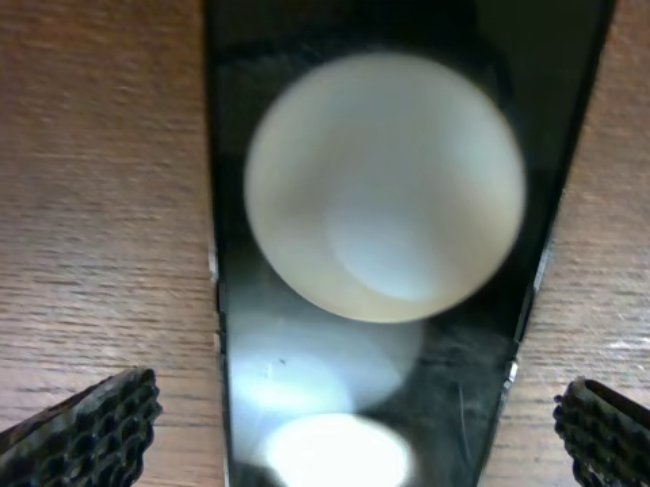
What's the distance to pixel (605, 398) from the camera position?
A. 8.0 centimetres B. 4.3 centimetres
A
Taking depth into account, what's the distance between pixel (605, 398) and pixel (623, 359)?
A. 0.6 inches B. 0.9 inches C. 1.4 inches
C
